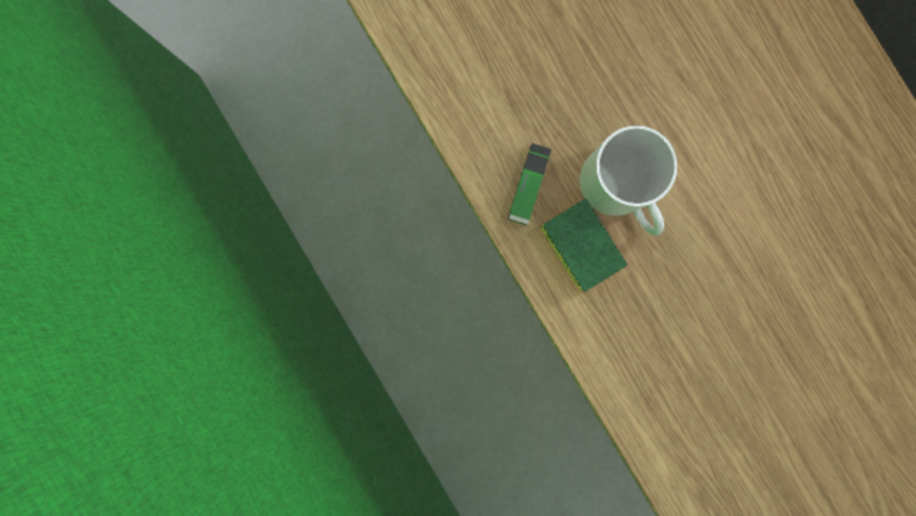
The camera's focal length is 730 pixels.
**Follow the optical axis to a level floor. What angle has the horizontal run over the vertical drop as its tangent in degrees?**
2

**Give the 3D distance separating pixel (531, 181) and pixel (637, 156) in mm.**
137

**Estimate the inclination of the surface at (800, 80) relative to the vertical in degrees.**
90

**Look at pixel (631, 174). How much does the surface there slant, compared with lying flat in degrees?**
0

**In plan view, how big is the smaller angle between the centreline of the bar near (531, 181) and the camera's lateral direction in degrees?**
72

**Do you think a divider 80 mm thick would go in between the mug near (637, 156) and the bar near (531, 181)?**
nope

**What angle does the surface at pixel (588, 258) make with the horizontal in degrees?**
0

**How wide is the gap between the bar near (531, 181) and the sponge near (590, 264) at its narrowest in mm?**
17

